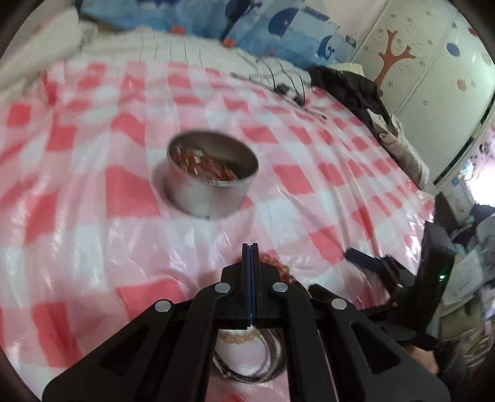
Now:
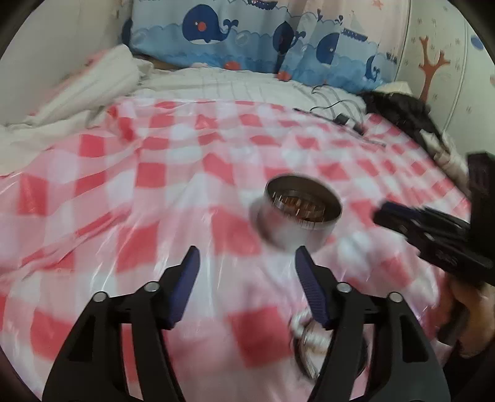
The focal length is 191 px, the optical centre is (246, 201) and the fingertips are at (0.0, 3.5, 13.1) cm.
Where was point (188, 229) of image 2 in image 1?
[84, 192]
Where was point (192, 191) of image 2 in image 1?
[95, 151]
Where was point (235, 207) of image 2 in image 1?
[139, 166]
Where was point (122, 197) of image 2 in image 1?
[30, 164]
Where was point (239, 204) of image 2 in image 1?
[144, 163]
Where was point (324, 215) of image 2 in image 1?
[239, 175]
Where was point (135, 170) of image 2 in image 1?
[48, 134]
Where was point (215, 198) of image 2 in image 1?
[118, 157]
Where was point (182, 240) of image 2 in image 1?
[76, 204]
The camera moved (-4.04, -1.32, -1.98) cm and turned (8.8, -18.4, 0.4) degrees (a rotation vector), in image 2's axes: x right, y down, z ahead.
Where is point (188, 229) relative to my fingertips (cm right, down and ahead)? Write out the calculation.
Same point in image 1: (84, 192)
Lens distortion: too large to triangulate
Depth ≈ 18.2 cm
Right of the camera ≈ -5.7 cm
Down from the camera ≈ 2.8 cm
Offset = (right, down, depth) - fingertips = (-5.7, 2.8, 18.2) - (0.0, 3.5, 13.1) = (-5.7, -0.7, 5.1) cm
Is that point where the fingertips would close? no
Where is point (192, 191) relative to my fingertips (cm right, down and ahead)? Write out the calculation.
Same point in image 1: (95, 151)
Lens distortion: too large to triangulate
Depth ≈ 21.3 cm
Right of the camera = (x - centre x) · depth / focal length = (192 - 246) · 21.3 / 191 = -6.0 cm
Down from the camera = (y - centre y) · depth / focal length = (191 - 201) · 21.3 / 191 = -1.1 cm
Offset = (right, down, depth) - fingertips = (-6.0, -1.1, 21.3) - (0.0, 3.5, 13.1) = (-6.0, -4.6, 8.2) cm
Is that point where the fingertips would close? no
